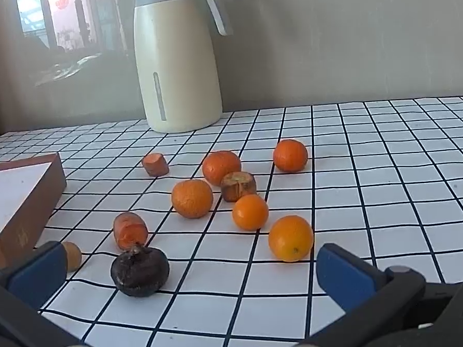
distance from camera to the cream thermos jug @ <172, 41> (cm): 58.5
the orange @ <290, 236>_width (cm): 3.3
the dark round fruit @ <140, 269> width, estimated (cm): 4.2
the dark round fruit @ <140, 269> depth value (cm): 26.3
